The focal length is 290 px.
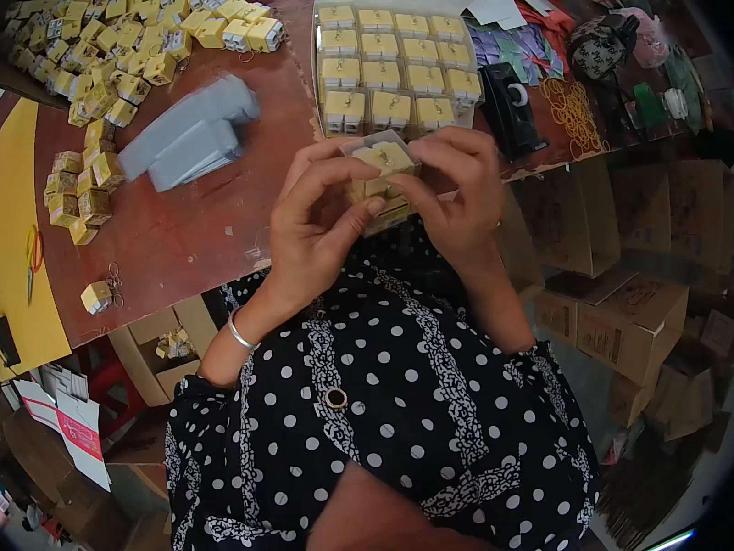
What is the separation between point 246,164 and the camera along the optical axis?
0.349 metres

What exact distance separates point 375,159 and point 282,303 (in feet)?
0.486

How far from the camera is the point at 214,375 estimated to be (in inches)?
11.51

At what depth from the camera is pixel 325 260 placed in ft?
0.714

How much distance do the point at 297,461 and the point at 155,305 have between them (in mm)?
347

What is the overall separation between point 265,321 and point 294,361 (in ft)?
0.192

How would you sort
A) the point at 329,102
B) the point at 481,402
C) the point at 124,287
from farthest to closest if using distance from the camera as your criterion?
the point at 124,287
the point at 329,102
the point at 481,402

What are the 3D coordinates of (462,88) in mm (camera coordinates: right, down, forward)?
(126, -233, 287)

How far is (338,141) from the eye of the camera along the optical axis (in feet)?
0.725

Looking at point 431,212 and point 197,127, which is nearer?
point 431,212

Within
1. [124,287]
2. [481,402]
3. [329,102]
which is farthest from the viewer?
[124,287]

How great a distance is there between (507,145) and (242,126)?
39.7 cm

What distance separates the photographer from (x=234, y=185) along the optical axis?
350 millimetres

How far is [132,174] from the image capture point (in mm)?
279

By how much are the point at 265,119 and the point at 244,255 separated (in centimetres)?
19.8

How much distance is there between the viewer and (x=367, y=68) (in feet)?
0.881

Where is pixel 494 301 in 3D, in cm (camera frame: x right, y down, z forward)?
(13.8, 2.8, 28.5)

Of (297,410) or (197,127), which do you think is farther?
(197,127)

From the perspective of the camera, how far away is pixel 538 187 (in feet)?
3.048

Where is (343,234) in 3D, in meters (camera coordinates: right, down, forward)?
(-0.018, -0.032, 0.219)

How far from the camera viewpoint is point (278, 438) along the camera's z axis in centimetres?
18.6

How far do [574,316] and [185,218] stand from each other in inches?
50.45
